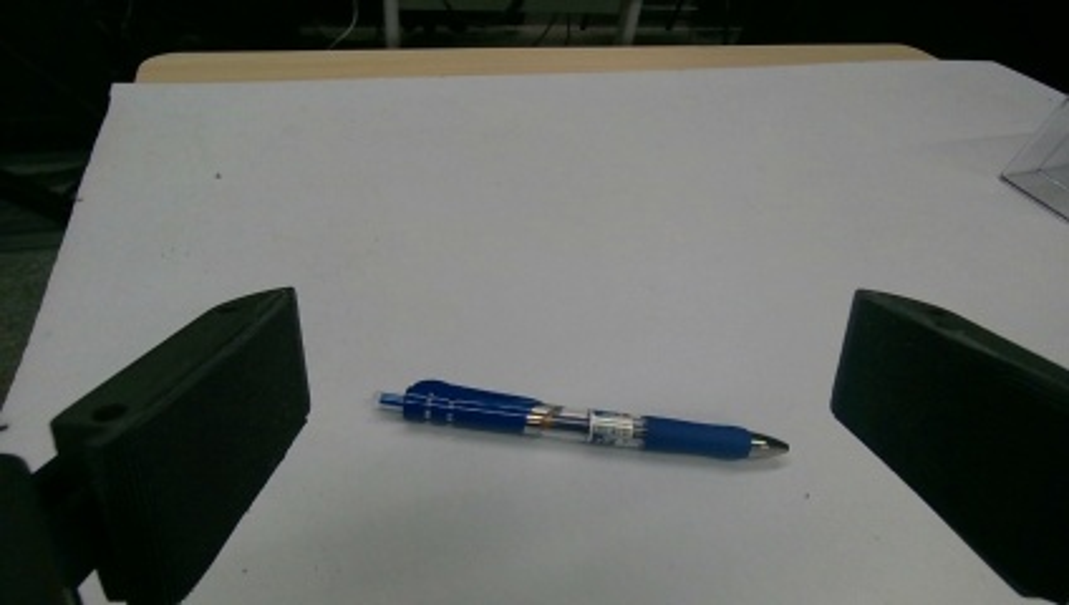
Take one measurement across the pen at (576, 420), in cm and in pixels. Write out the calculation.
Real span ≈ 15.2 cm
Edge pixels: (379, 394), (786, 449)
Span in the image = √((786 - 379)² + (449 - 394)²) = 411 px
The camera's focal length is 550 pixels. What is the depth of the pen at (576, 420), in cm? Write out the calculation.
Depth = focal length · real span / span in the image = 550 · 15.2 / 411 = 20.3 cm
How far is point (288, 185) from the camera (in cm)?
28.5
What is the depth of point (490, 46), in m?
1.98
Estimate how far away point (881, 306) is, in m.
0.09
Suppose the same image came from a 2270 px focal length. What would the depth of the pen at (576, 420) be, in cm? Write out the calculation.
Depth = focal length · real span / span in the image = 2270 · 15.2 / 411 = 84.0 cm
